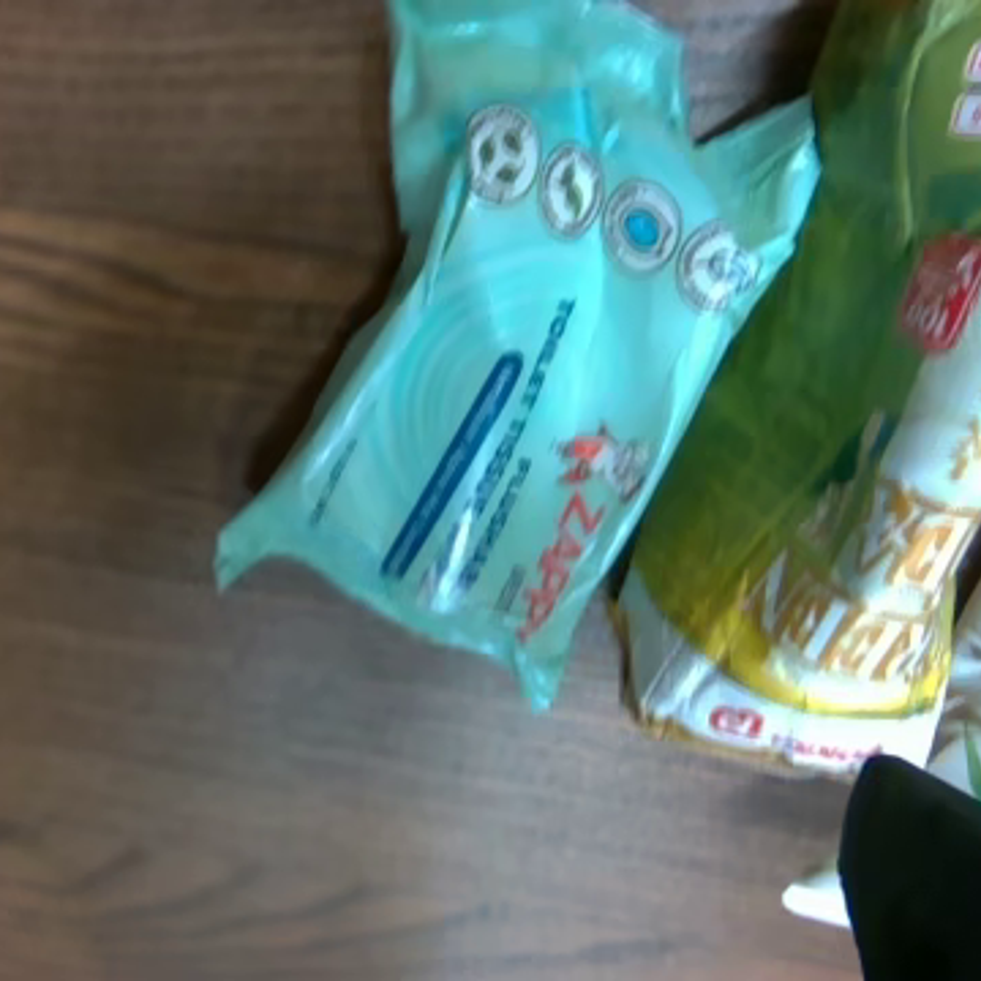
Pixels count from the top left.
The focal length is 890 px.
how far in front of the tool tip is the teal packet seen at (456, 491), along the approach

It's 72 mm.

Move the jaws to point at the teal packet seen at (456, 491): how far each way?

Move 18 mm to the right and 3 mm up to align with the teal packet seen at (456, 491).

